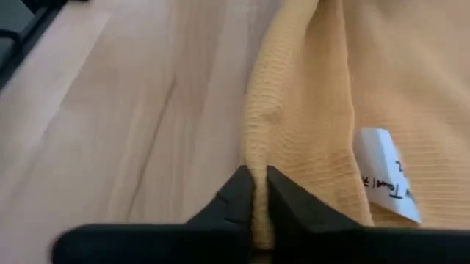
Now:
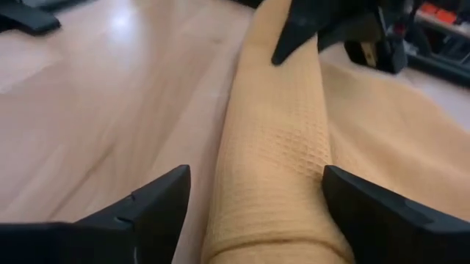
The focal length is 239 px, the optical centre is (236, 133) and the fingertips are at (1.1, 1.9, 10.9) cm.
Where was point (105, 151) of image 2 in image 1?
[171, 83]
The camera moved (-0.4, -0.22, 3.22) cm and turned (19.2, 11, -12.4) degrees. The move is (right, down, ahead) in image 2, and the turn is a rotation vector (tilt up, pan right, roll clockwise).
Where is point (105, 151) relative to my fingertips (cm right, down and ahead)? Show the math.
Same point in image 1: (171, 83)
Lens distortion: small
Corrected for the turn = (171, 83) rotated by (-19.2, -11, 12.4) degrees = (125, 144)
Parallax in x = 125 - 105 = 20 px
Pixels from centre = 125 - 236 = -111 px
Depth = (focal length * move right - pixels from centre * move ahead) / parallax = (239 * (-0.4) - (-111) * 3.22) / 20 = (-95.6 - (-357.42)) / 20 = 261.82 / 20 = 13.1 cm
Right of the camera = (x - centre x) * depth / focal length = (105 - 236) * 13.1 / 239 = -7.2 cm
Down from the camera = (y - centre y) * depth / focal length = (151 - 133) * 13.1 / 239 = 1.0 cm
From the fingertips = (right, down, depth) - fingertips = (-7.2, 1.0, 13.1) - (1.1, 1.9, 10.9) = (-8.3, -0.9, 2.2) cm
Between the fingers? no
